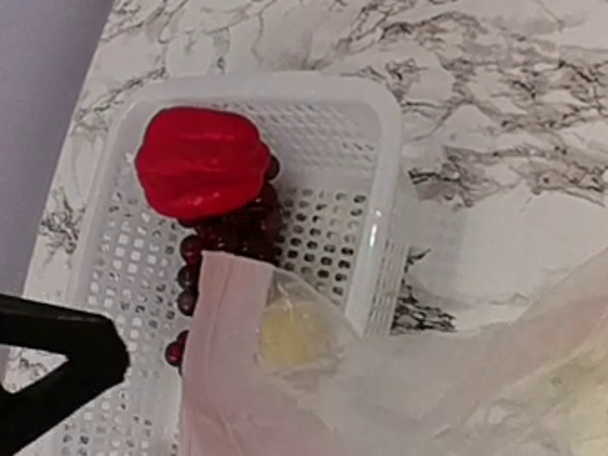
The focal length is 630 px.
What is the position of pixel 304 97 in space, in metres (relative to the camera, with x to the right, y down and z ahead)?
(0.000, -0.076, 0.361)

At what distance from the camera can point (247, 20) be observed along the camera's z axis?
0.57 m

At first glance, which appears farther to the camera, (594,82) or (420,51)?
(420,51)

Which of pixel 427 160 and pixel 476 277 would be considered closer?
pixel 476 277

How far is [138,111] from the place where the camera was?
1.536 ft

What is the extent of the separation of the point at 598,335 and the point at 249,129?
25.1cm

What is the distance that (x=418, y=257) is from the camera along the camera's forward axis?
1.347 ft

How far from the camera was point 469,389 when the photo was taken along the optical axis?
12.90 inches

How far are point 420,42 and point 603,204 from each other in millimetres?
185

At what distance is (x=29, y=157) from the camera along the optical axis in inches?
30.75

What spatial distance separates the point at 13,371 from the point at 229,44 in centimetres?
47.3

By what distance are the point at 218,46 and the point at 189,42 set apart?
0.158ft

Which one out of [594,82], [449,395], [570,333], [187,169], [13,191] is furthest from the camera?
[13,191]

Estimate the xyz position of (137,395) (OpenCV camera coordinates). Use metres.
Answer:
(-0.142, 0.139, 0.502)

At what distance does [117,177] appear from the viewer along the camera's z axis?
1.563ft

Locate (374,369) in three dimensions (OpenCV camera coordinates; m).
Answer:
(0.041, 0.082, 0.357)

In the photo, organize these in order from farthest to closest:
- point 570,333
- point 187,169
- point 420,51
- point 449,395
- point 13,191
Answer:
point 13,191
point 420,51
point 187,169
point 449,395
point 570,333

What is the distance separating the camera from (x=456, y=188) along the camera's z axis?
0.40 meters

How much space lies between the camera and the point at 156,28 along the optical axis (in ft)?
2.17

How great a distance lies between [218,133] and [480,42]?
0.19 meters

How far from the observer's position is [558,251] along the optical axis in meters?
0.35

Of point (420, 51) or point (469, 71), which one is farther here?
point (420, 51)

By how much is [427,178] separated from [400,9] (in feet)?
0.47
